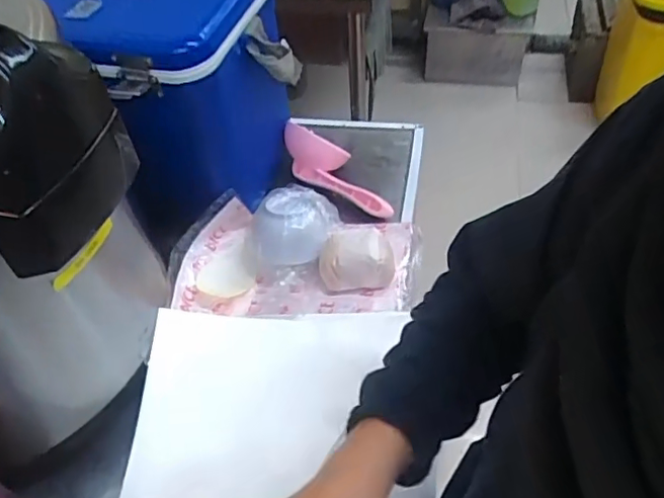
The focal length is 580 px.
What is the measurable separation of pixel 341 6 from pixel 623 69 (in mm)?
1038

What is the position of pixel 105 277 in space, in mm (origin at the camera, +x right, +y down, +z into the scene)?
(-222, 28, 568)

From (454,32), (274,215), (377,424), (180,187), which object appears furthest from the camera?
(454,32)

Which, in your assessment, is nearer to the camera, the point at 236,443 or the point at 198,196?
the point at 236,443

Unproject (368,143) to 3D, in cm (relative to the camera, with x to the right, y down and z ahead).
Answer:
(5.4, -15.5, 85.3)

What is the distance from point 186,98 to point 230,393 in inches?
12.21

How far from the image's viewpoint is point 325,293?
26.09 inches

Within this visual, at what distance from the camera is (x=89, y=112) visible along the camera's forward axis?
0.42m

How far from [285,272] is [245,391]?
149mm

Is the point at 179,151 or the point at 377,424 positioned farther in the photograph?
the point at 179,151

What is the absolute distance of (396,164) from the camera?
828mm

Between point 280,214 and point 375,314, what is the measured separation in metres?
0.16

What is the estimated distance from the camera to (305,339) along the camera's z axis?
616 mm

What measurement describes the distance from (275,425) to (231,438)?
44 mm

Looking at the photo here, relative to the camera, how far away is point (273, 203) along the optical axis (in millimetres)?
679

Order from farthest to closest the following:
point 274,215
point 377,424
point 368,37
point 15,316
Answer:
point 368,37 > point 274,215 > point 15,316 > point 377,424

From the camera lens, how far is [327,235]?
2.215 ft

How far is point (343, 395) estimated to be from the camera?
57.7cm

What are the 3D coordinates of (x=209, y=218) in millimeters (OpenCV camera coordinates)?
(-149, -37, 704)

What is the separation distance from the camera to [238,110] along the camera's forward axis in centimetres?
69.4

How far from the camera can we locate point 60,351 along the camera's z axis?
555 millimetres

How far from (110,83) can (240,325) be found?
0.29 m
